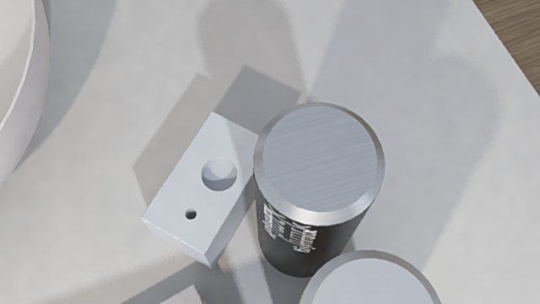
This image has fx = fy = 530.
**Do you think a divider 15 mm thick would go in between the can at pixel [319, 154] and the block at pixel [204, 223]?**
Nope.

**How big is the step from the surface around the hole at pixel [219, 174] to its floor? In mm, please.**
9

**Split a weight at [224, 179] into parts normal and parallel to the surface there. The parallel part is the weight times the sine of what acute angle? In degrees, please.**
0

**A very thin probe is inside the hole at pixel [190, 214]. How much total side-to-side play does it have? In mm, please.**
6

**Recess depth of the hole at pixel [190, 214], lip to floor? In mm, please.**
11

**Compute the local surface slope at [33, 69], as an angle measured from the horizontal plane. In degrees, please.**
89

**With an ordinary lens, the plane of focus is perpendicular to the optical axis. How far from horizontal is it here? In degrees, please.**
22

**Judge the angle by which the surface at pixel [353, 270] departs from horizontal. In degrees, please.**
0

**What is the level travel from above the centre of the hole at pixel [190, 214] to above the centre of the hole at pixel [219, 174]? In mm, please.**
27

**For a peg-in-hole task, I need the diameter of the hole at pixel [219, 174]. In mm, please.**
20

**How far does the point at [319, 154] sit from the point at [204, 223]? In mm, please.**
102

